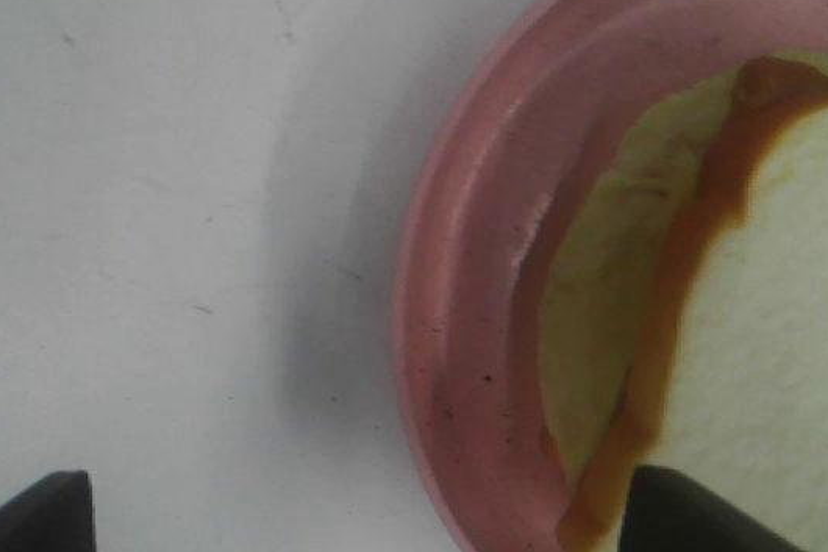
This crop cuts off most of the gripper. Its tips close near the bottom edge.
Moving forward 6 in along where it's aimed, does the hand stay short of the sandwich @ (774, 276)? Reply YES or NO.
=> NO
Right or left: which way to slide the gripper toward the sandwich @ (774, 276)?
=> Right
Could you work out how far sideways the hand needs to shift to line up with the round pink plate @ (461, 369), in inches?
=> 1.3 in to the right
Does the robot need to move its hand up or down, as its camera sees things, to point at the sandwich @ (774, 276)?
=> Up
